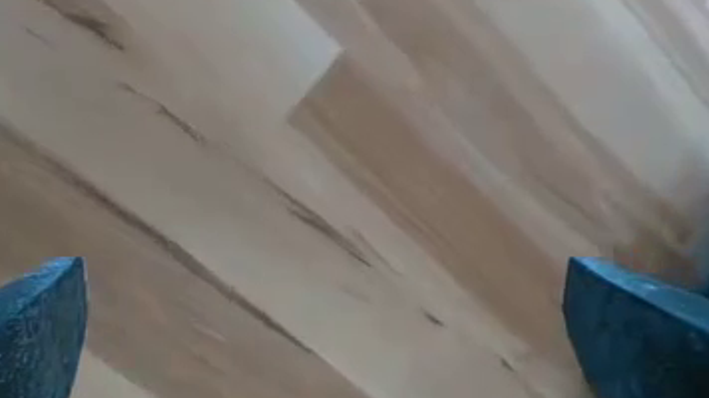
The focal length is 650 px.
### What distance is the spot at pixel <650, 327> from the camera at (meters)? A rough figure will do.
0.09m

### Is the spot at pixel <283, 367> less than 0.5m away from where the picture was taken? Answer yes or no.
yes

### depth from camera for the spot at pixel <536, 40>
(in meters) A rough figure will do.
0.26m

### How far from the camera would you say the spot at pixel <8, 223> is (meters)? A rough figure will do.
0.18m

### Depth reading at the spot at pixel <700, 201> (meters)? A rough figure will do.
0.31m

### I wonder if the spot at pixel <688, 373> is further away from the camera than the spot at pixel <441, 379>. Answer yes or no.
no

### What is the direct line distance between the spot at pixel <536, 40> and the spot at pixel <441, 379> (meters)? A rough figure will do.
0.14m

